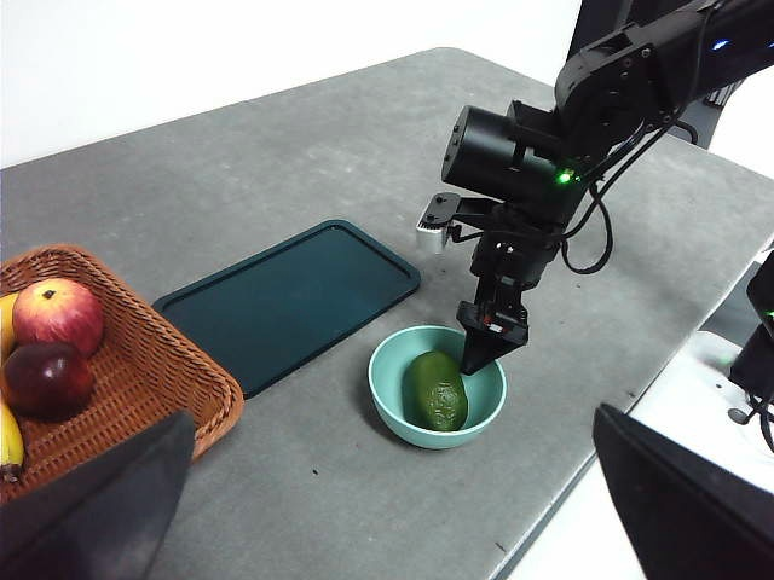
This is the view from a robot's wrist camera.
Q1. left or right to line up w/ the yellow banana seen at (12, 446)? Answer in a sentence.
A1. Relative to the end effector, the yellow banana seen at (12, 446) falls on the left.

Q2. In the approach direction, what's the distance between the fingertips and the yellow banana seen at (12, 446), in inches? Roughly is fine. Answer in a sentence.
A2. Measured along the approach axis, the fingertips are short of the yellow banana seen at (12, 446) by 9 in.

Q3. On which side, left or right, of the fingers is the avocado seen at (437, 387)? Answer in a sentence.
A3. To reach the avocado seen at (437, 387), the hand has to go right.

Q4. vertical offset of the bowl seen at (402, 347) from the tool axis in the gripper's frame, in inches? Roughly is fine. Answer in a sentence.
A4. In the gripper's own frame, the vertical correction needed to align with the bowl seen at (402, 347) is 6 in down.

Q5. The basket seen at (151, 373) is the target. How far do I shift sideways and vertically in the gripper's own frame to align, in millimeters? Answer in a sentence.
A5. To center the basket seen at (151, 373) on the tool axis, the gripper moves 220 mm left and 172 mm down.

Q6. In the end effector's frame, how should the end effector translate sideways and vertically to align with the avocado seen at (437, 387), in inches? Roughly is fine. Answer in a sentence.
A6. To line the gripper up with the avocado seen at (437, 387) in its own frame, it should move 1 in right and 7 in down.

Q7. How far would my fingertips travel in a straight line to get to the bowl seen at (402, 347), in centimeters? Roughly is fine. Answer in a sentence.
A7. The bowl seen at (402, 347) is located 40 cm from the end effector's fingertips.

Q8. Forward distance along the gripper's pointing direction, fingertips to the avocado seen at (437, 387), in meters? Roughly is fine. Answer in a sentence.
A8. In the pointing direction, the distance still to close between the jaws and the avocado seen at (437, 387) is 0.32 m.

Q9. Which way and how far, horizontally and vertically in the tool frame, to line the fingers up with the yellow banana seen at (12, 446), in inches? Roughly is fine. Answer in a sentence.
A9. The sideways and vertical offset from the gripper's axis to the yellow banana seen at (12, 446) is 11 in left and 7 in down.

